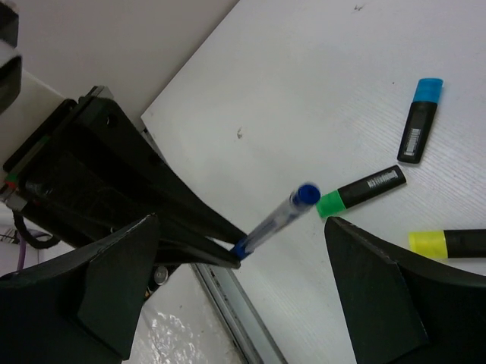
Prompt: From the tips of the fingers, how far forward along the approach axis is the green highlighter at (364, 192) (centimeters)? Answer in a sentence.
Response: Counting only the direction the gripper points, the green highlighter at (364, 192) is ahead of the jaw tips by 13.6 centimeters.

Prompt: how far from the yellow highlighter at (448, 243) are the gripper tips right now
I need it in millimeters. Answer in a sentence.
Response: The distance separating the yellow highlighter at (448, 243) from the fingertips is 242 millimeters.

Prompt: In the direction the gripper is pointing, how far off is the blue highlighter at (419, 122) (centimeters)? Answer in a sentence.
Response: The along-axis distance from the fingertips to the blue highlighter at (419, 122) works out to 19.2 centimeters.

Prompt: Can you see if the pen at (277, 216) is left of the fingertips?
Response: nope

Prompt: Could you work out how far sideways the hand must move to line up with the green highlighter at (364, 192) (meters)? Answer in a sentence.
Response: The lateral move that lines the hand up with the green highlighter at (364, 192) is 0.143 meters to the right.

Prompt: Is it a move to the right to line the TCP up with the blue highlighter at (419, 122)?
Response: yep

